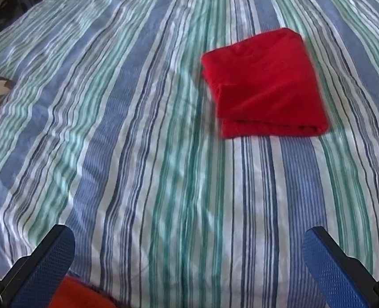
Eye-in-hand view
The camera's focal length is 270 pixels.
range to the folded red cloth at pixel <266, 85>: 43.0 centimetres.
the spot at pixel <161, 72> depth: 54.3 centimetres.
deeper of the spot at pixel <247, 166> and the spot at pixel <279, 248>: The spot at pixel <247, 166>.
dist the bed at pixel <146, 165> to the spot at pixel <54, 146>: 19.8 centimetres.
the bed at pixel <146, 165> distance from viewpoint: 41.2 centimetres.
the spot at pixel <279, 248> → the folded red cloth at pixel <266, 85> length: 25.8 centimetres.
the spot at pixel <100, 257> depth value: 34.1 centimetres.
